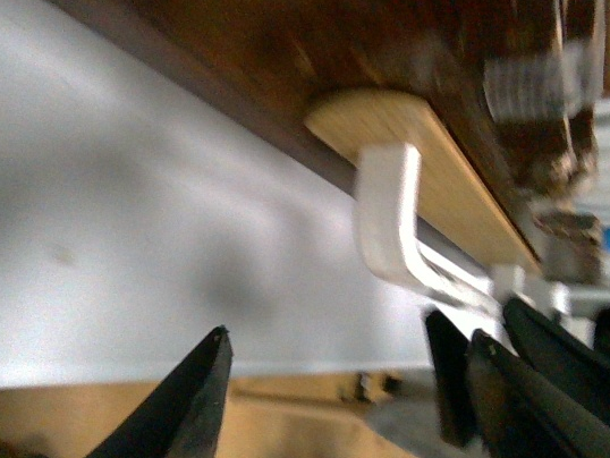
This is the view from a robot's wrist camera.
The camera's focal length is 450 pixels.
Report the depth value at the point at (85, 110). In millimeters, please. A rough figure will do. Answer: 203 mm.
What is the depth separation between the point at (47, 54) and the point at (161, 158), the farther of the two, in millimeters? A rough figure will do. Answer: By about 45 mm.
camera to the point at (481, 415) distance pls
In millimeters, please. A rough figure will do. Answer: 91 mm.
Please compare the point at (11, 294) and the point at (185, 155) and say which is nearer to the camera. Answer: It's the point at (11, 294).
